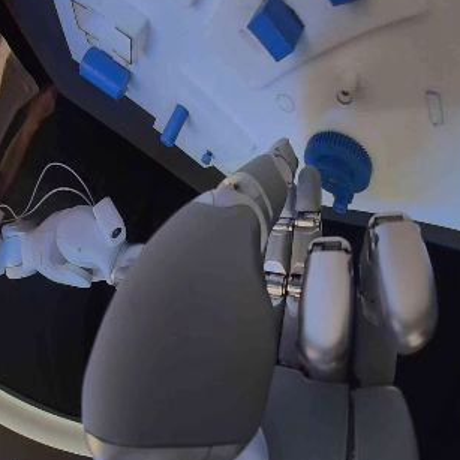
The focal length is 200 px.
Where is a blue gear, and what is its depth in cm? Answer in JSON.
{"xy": [342, 164], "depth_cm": 14.7}
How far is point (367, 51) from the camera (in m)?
0.07
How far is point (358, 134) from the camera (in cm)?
12.7
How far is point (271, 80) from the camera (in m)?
0.12
